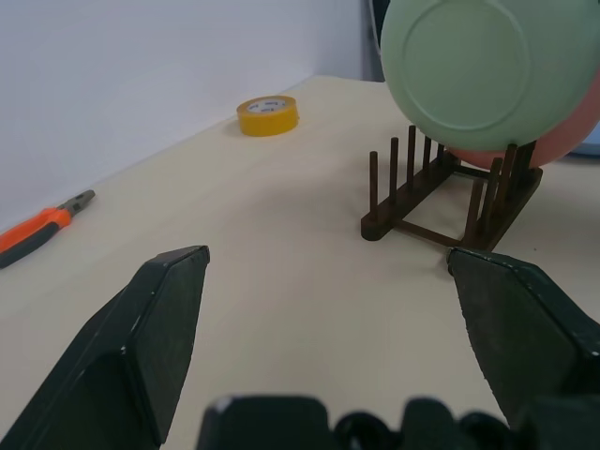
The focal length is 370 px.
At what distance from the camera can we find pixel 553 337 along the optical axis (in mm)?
64

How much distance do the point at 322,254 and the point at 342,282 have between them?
0.143 ft

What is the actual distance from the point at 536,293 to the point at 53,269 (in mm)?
448

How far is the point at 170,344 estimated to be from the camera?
0.07 meters

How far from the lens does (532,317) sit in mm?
69

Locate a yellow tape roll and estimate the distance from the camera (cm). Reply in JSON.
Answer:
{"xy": [267, 114], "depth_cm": 60.8}

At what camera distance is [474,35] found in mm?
272

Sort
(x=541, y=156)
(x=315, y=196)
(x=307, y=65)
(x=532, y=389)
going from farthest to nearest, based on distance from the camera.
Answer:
(x=307, y=65), (x=315, y=196), (x=541, y=156), (x=532, y=389)

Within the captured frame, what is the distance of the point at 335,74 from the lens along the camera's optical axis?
0.93 metres

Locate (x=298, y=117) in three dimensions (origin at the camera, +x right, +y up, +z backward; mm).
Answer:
(-2, 194, -648)

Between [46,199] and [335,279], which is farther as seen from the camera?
[46,199]

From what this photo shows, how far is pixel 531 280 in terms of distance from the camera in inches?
2.88

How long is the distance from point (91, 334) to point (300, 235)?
32.7cm

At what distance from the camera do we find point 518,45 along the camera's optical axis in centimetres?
25.9

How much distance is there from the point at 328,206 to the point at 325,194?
0.087 ft

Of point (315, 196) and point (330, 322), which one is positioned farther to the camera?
point (315, 196)

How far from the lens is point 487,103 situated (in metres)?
0.30

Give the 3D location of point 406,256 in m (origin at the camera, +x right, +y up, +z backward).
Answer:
(0.099, -0.026, -0.344)
